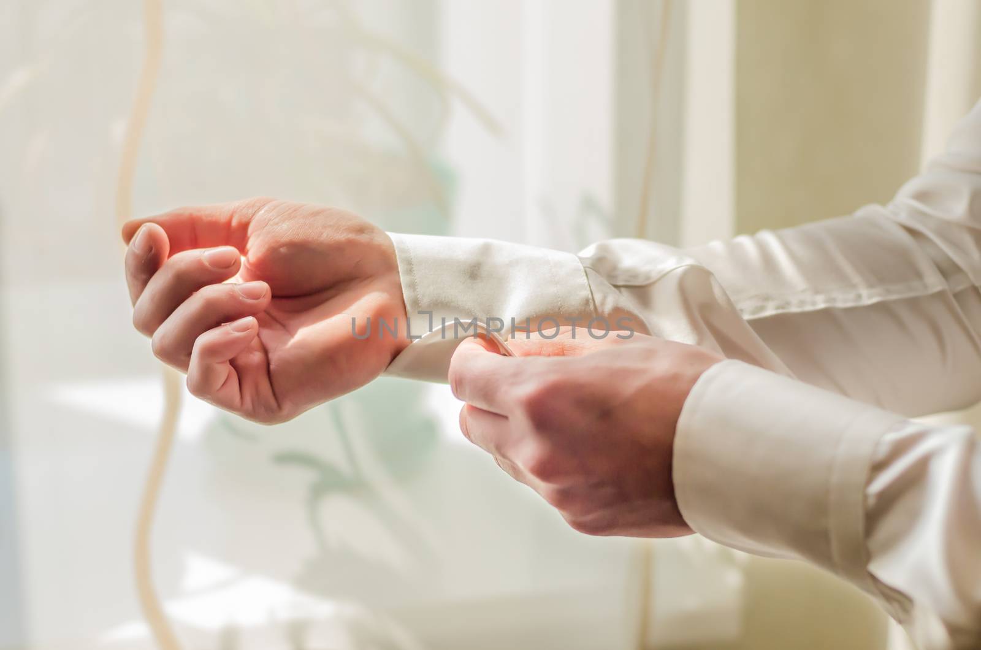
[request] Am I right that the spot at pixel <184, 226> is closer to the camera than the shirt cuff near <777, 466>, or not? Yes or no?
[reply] No.
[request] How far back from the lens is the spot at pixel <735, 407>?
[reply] 45.9 centimetres.
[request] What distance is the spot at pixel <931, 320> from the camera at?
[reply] 66.2 centimetres.
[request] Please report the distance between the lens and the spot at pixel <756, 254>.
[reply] 67.2 centimetres.
